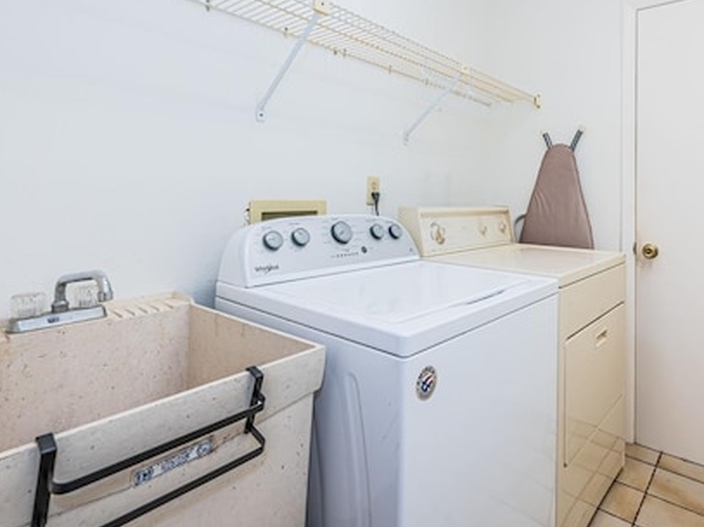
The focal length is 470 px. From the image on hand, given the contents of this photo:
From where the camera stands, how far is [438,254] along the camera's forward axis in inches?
70.0

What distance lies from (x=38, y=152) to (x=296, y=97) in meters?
0.77

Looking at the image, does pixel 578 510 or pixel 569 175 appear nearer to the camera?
pixel 578 510

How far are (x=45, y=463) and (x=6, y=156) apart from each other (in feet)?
2.56

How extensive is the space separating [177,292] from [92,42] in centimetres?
66

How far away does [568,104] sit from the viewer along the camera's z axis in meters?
2.20

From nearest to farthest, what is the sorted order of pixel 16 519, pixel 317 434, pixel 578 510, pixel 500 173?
pixel 16 519 < pixel 317 434 < pixel 578 510 < pixel 500 173

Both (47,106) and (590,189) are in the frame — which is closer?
(47,106)

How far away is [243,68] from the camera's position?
1.48m

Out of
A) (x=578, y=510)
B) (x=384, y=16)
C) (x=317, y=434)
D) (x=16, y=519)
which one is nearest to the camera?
(x=16, y=519)

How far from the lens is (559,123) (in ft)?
7.33

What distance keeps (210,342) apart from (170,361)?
0.14 m

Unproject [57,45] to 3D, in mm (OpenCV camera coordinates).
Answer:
(-672, -512, 1169)

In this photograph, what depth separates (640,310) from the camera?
206 cm

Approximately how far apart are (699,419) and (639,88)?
1531mm

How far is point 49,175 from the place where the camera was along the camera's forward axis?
1188 millimetres

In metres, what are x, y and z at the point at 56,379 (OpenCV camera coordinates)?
(-0.63, 0.24, 1.14)

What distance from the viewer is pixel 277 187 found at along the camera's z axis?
161cm

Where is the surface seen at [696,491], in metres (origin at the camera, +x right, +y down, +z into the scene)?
(1.42, 0.94, 1.80)

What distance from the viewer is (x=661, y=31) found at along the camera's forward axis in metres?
1.87

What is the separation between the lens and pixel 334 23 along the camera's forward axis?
1.58 meters

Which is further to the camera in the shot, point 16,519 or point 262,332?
point 262,332

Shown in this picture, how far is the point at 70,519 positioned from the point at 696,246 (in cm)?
226
